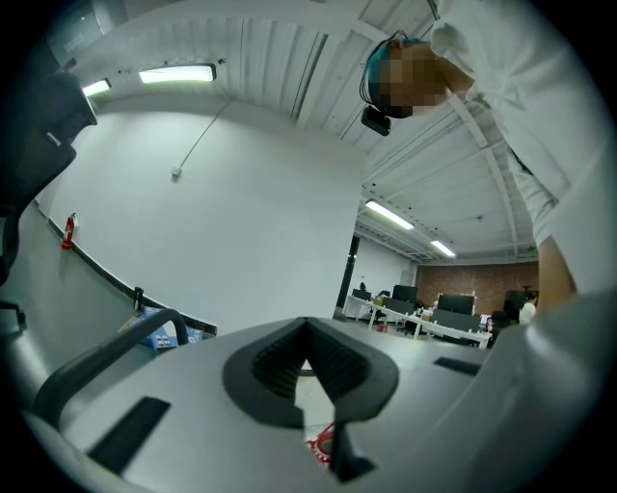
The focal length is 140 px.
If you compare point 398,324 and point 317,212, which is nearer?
point 317,212

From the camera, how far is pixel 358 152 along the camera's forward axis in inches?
63.68

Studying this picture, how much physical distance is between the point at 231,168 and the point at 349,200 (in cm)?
120.4

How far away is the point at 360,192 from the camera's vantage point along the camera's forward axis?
61.19 inches

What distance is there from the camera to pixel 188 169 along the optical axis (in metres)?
1.010

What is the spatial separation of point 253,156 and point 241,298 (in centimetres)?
128.3

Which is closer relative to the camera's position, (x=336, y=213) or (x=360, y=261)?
(x=336, y=213)

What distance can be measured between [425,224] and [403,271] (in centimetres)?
219.8

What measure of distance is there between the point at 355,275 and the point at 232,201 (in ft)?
11.756

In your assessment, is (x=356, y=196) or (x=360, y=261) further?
(x=360, y=261)

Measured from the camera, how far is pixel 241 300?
42.63 inches

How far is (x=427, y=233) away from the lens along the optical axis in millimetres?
2871

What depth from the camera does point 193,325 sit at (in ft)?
3.036

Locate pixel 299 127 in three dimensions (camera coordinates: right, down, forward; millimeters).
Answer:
(-104, -1340, 1355)

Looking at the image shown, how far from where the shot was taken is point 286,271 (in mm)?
1221

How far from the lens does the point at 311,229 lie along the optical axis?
4.342ft

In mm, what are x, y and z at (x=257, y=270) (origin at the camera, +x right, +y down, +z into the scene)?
(-415, 188, 1146)

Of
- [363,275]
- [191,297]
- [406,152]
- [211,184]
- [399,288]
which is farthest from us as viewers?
[363,275]

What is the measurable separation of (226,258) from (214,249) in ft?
0.391

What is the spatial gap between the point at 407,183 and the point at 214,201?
252.4 centimetres

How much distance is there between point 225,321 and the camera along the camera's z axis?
3.345 ft

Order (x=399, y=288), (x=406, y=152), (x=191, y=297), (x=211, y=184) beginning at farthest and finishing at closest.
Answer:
(x=399, y=288), (x=406, y=152), (x=211, y=184), (x=191, y=297)

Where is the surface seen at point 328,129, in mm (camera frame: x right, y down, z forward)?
(237, -1434, 1477)
